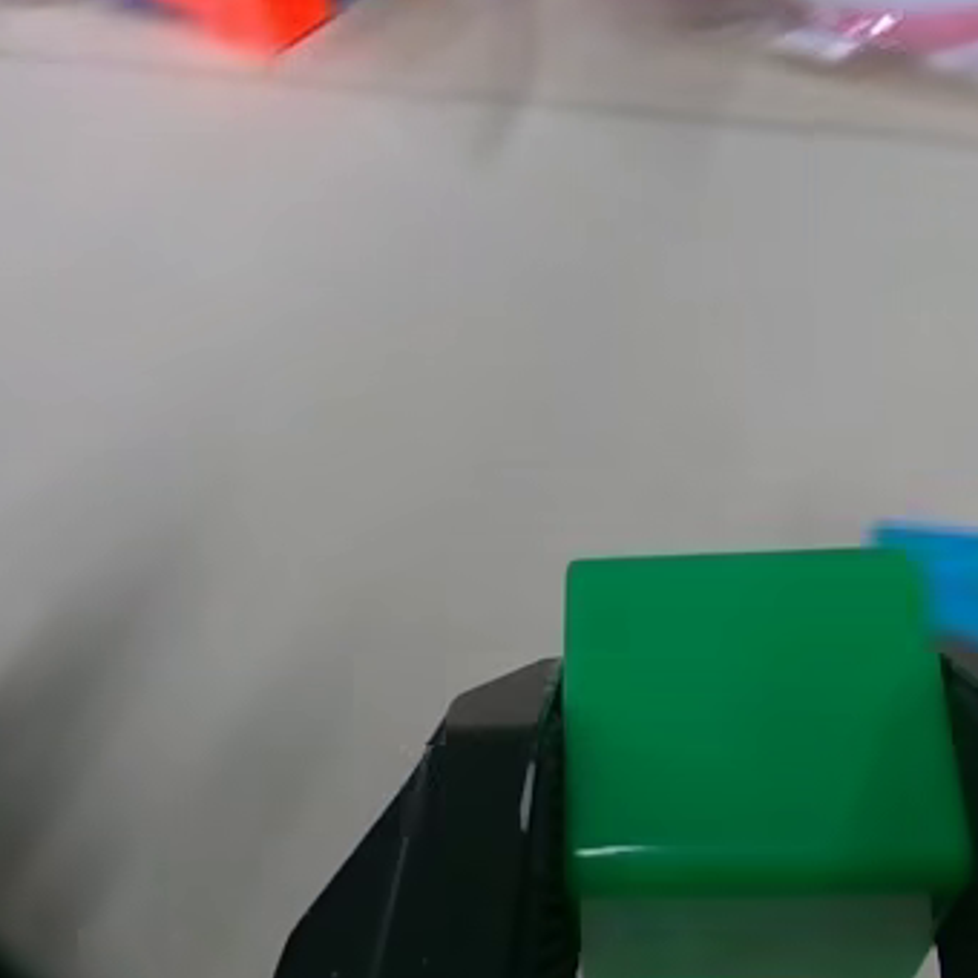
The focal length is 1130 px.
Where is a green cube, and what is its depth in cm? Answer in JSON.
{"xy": [766, 835], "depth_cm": 7.7}
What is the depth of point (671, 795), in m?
0.079
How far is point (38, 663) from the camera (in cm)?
25.6
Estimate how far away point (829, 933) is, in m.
0.084
